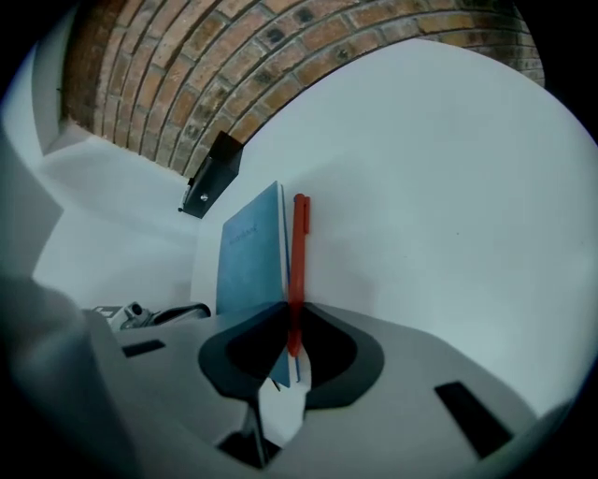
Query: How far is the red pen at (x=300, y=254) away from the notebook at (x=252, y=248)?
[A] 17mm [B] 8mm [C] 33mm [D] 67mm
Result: D
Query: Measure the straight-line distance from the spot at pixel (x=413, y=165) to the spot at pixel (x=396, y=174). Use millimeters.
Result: 16mm
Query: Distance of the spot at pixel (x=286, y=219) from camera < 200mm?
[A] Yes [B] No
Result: A
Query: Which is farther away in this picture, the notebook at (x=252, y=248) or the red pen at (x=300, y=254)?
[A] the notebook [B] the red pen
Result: A
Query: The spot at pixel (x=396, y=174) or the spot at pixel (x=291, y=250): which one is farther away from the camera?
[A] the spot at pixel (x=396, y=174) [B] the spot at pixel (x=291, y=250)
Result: B
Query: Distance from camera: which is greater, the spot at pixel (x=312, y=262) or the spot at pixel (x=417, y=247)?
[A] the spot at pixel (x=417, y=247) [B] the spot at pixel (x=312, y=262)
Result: B
